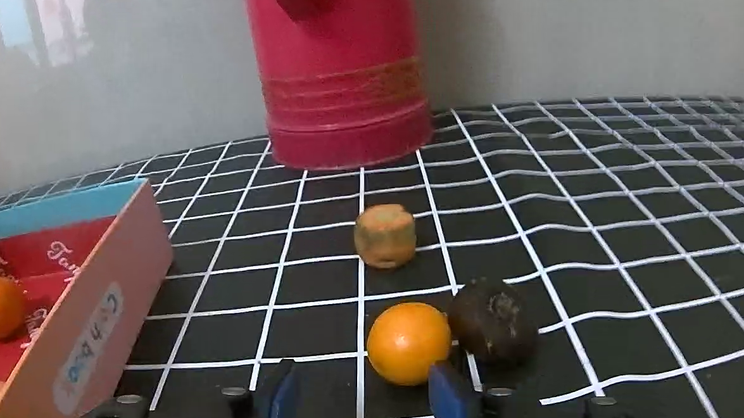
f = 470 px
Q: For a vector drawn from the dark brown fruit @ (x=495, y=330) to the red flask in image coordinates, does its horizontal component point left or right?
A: left
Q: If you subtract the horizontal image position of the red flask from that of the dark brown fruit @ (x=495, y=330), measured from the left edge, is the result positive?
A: yes
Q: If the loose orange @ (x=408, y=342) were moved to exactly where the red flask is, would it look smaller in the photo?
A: yes
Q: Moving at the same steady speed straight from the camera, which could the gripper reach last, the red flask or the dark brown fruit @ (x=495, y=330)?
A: the red flask
